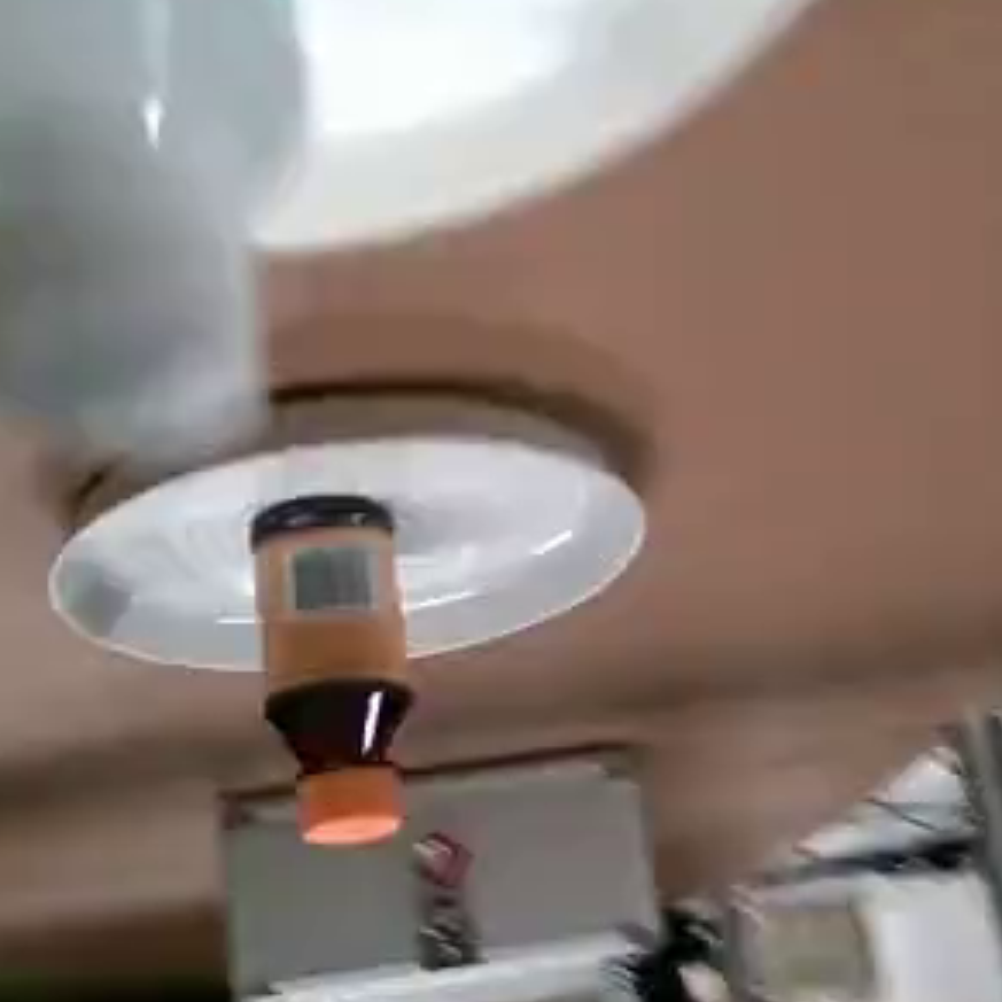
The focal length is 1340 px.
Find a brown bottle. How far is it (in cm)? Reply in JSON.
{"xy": [325, 556], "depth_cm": 39.7}
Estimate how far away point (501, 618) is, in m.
0.500
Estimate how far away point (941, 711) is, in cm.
87.6
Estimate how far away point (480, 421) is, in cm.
35.7
